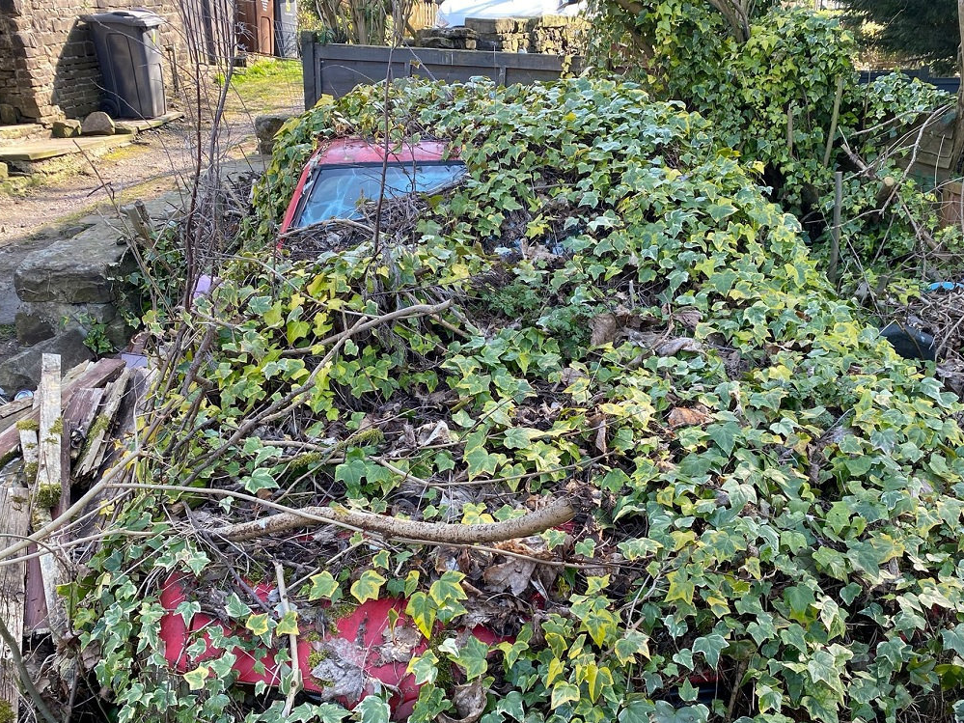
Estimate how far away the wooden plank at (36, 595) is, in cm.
340.0
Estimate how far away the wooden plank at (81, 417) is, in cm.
424.6
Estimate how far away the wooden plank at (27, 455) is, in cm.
398.4
